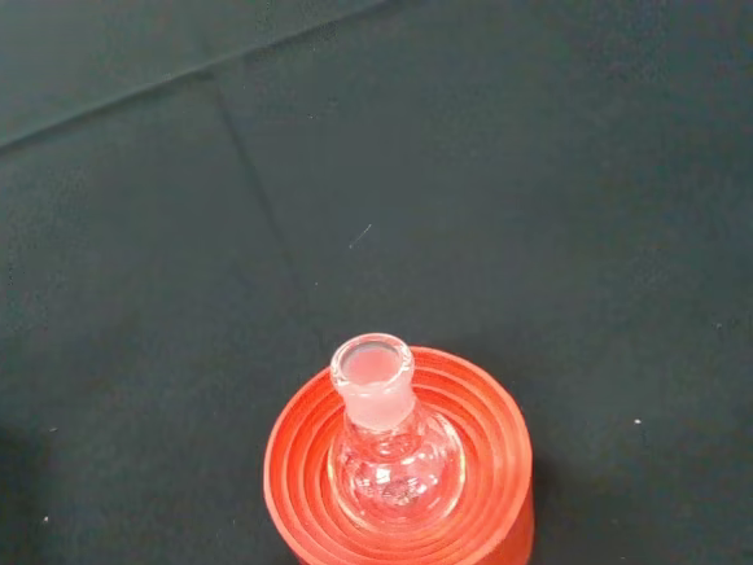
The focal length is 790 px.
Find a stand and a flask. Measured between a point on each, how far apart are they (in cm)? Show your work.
Stand: pixel (312, 517), depth ≈ 28.1 cm
Flask: pixel (388, 447), depth ≈ 26.4 cm
Offset in the image plane ≈ 3.8 cm
Depth offset = 28.1 − 26.4 = 1.7 cm
Total distance = √(offset in the image plane² + depth offset²) = √(3.8² + 1.7²) = 4.2 cm
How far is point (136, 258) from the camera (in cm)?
44.5
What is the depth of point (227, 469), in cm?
34.7
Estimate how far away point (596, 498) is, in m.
0.31
